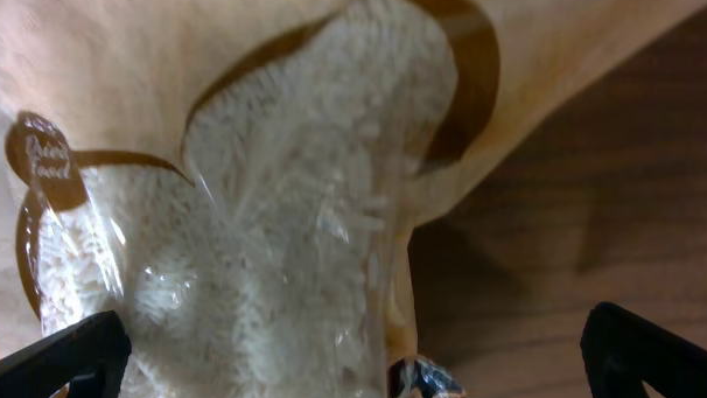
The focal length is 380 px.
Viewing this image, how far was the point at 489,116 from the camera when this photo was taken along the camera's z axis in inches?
3.75

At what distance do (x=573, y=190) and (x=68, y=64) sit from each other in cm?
12.9

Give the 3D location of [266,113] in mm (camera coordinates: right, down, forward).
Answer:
(-19, -19, 85)

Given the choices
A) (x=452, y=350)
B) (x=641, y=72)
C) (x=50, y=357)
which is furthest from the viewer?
(x=452, y=350)

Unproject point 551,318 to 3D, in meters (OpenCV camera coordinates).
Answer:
(0.060, 0.036, 0.115)

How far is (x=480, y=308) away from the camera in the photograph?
112 mm

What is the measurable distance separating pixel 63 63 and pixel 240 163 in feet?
0.151

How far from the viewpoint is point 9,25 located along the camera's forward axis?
0.083 metres

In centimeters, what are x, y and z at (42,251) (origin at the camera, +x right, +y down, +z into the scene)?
(-7.9, 1.3, 9.6)

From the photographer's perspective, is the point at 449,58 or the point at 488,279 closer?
the point at 449,58

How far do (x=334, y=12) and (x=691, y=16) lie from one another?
87 mm

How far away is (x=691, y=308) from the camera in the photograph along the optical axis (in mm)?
116

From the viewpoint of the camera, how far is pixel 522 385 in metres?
0.122

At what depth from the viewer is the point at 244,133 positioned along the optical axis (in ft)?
0.282

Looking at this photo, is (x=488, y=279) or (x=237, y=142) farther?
(x=488, y=279)

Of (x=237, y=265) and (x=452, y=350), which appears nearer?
(x=237, y=265)

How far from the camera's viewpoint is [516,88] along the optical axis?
0.093 metres

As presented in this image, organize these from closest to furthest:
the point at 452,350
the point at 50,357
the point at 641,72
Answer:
the point at 50,357 → the point at 641,72 → the point at 452,350

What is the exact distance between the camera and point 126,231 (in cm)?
9.0

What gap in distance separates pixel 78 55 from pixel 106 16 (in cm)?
1.1

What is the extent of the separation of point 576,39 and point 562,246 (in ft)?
0.182

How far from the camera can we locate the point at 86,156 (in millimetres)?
89

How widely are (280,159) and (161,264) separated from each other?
0.128 feet
